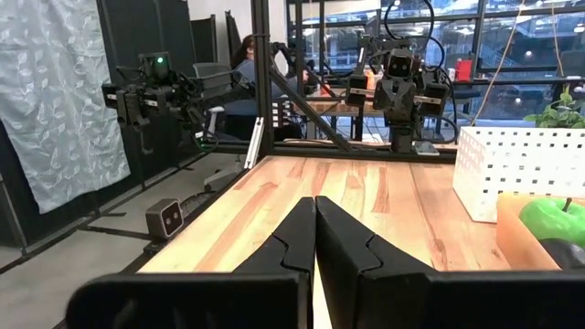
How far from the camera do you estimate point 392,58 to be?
1.886 ft

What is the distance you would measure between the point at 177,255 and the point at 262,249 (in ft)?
1.270

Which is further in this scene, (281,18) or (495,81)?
(281,18)

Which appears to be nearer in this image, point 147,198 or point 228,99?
point 228,99

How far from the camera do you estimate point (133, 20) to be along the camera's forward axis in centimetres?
263.4

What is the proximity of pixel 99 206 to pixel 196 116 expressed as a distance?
2.019 metres

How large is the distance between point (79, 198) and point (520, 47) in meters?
4.848

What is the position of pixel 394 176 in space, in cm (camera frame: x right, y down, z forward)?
(22.9, 3.0, 65.9)

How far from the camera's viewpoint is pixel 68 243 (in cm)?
196.8

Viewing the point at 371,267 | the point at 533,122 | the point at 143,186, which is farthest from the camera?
the point at 143,186

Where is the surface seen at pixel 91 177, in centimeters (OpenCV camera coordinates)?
(-152.3, 11.0, 226.5)

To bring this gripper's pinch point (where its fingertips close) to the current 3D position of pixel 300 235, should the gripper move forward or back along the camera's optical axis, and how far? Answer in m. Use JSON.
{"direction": "back", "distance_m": 0.034}

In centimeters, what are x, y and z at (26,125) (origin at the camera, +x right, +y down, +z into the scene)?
(-163.3, -23.4, 182.7)

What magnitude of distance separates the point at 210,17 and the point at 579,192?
13.747ft

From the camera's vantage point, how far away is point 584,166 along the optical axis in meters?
0.404

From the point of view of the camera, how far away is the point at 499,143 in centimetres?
54.3

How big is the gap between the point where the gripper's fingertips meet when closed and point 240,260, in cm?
31.4

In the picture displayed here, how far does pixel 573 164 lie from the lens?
407 millimetres

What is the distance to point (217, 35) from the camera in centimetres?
398.5

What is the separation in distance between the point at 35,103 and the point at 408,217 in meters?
2.329

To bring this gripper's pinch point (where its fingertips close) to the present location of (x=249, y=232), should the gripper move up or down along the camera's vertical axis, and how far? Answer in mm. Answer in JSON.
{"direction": "down", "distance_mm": 87}

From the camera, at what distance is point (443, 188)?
591mm

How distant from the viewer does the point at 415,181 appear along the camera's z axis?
632mm

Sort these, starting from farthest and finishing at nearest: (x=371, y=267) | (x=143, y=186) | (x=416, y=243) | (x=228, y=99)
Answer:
1. (x=143, y=186)
2. (x=228, y=99)
3. (x=416, y=243)
4. (x=371, y=267)

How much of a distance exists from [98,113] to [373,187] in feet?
7.956

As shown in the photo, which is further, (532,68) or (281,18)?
(281,18)

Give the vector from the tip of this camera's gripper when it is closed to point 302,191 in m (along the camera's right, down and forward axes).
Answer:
(0.012, 0.037, 0.489)
